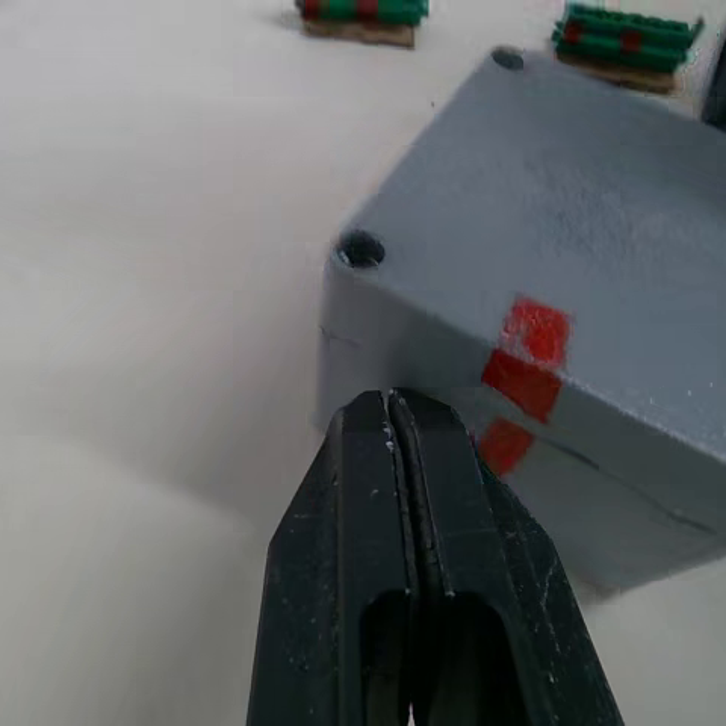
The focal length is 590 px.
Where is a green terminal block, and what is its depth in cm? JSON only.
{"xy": [623, 38], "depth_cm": 20.2}
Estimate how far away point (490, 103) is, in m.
0.106
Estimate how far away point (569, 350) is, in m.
0.079
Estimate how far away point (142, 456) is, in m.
0.121
